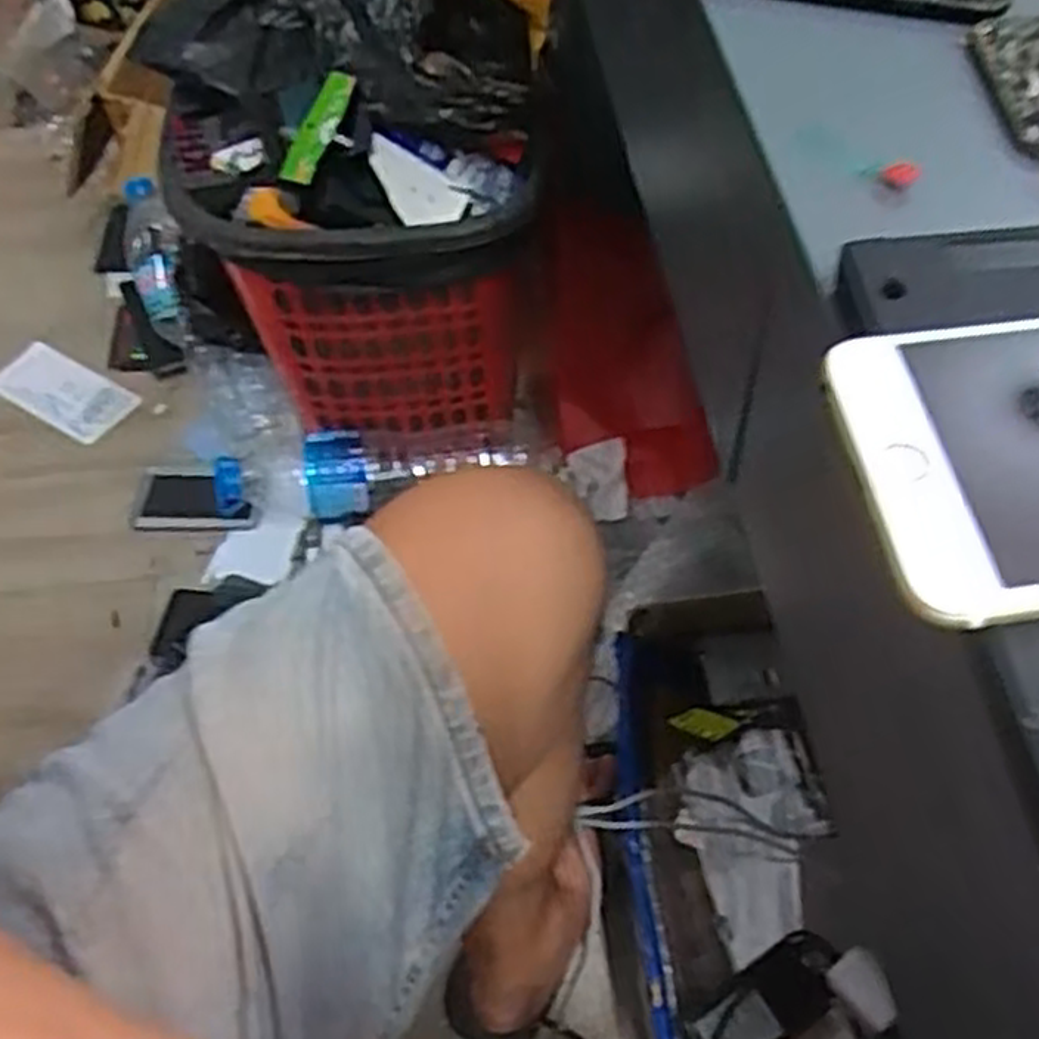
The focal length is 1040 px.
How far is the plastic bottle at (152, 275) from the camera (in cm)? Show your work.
Opposite edges: (145, 178), (165, 340)
Physical span ≈ 17.5 cm
Apparent span = √((165 − 145)² + (340 − 178)²) = 163 px
Distance = focal length × physical span ÷ apparent span = 1040 × 17.5 ÷ 163 = 111.7 cm
